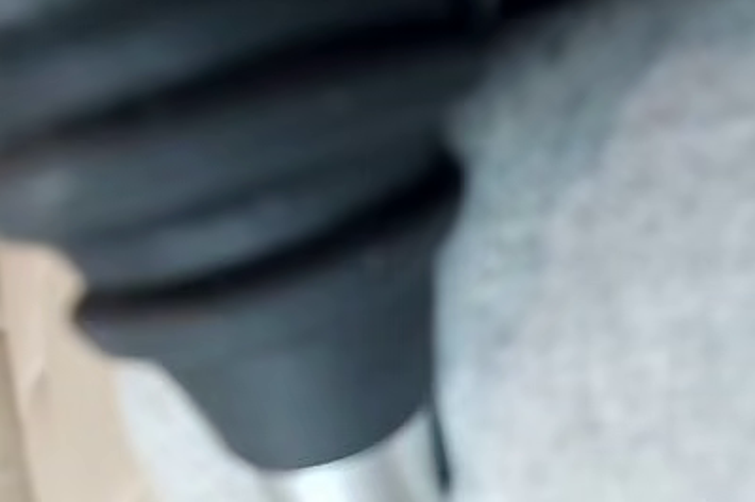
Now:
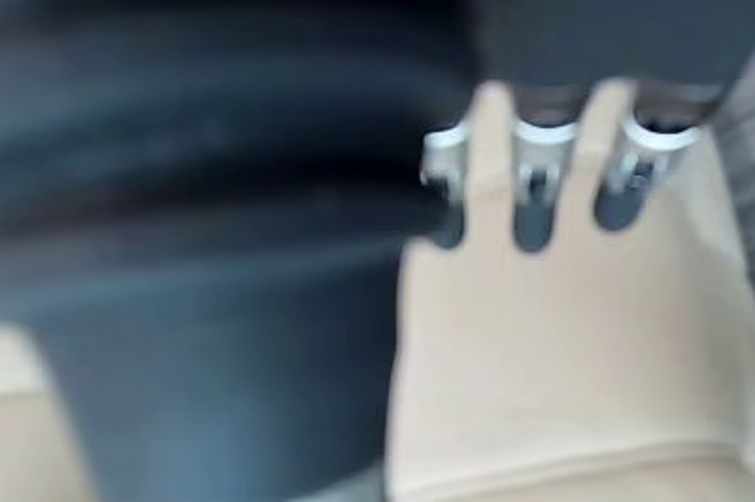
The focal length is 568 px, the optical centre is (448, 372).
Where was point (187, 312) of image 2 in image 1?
moved
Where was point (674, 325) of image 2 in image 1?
hidden
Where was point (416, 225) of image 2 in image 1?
on the gripper
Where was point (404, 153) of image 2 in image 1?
on the gripper
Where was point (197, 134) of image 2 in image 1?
on the gripper
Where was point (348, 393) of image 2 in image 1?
on the gripper
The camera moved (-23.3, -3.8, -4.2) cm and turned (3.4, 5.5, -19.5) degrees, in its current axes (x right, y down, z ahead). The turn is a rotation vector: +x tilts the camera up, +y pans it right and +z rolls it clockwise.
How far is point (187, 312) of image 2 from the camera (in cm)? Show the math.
In image 1: it moved, so can't triangulate
Depth by eye ≈ 5.3 cm
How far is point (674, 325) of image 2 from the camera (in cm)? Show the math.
In image 1: hidden, so can't triangulate
Depth by eye ≈ 32.4 cm
